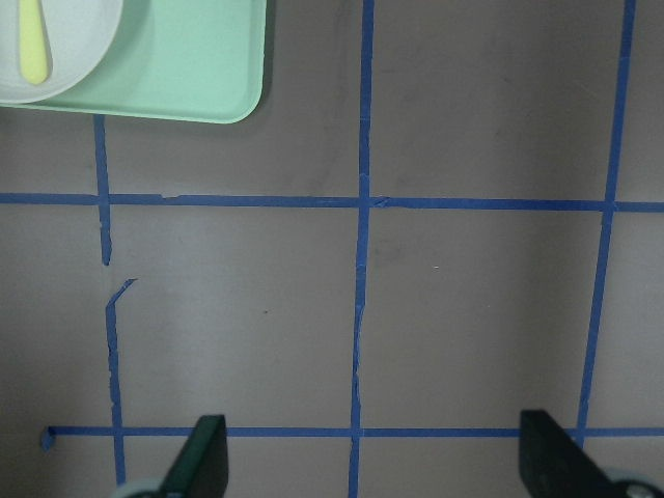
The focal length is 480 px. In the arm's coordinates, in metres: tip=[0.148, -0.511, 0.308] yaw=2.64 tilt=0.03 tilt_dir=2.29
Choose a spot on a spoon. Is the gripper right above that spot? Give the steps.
Spoon: at (33, 56)
Where the gripper would land: (339, 274)
Offset right in the image ≈ -0.263 m
Offset up in the image ≈ 0.203 m
Image right, in the arm's axes = (cos(yaw), sin(yaw)) = (cos(2.64), sin(2.64)) = (-0.877, 0.481)
Image up, in the arm's axes = (-sin(yaw), cos(yaw)) = (-0.481, -0.877)
Move = offset right × image right + offset up × image up = -0.263 × (-0.877, 0.481) + 0.203 × (-0.481, -0.877) = (0.133, -0.305) m
Goal = tip + move = (0.148, -0.511) + (0.133, -0.305) = (0.281, -0.816) m
Distance to move = √(0.133² + (-0.305)²) = 0.333 m
Lined up (within 0.02 m)? 0.333 ≥ 0.02, so no
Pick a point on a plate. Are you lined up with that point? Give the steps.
Plate: at (81, 26)
Where the gripper would land: (339, 274)
Offset right in the image ≈ -0.220 m
Offset up in the image ≈ 0.227 m
Image right, in the arm's axes = (cos(yaw), sin(yaw)) = (cos(2.64), sin(2.64)) = (-0.877, 0.481)
Image up, in the arm's axes = (-sin(yaw), cos(yaw)) = (-0.481, -0.877)
Move = offset right × image right + offset up × image up = -0.220 × (-0.877, 0.481) + 0.227 × (-0.481, -0.877) = (0.084, -0.305) m
Goal = tip + move = (0.148, -0.511) + (0.084, -0.305) = (0.232, -0.816) m
Distance to move = √(0.084² + (-0.305)²) = 0.316 m
Lined up (within 0.02 m)? 0.316 ≥ 0.02, so no
